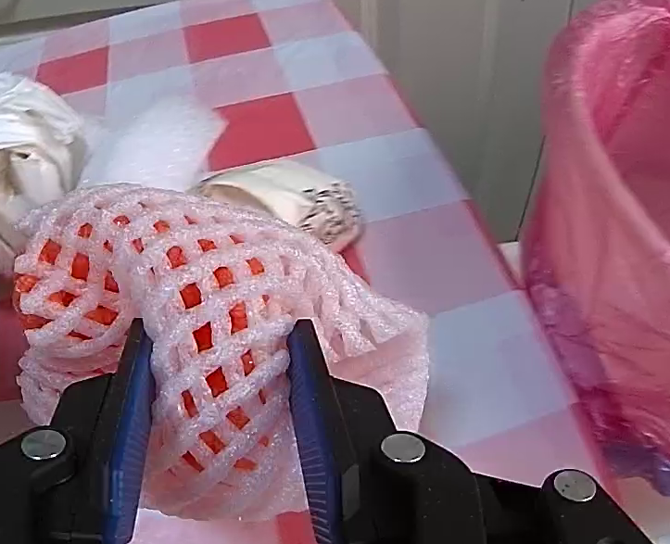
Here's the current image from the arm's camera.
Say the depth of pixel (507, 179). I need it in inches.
29.7 inches
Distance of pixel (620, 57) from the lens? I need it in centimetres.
25.6 centimetres
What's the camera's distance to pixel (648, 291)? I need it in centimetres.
16.4 centimetres
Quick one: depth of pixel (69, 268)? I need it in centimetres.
11.8 centimetres
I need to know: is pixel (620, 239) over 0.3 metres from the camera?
no
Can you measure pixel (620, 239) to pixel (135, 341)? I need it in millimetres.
151 millimetres
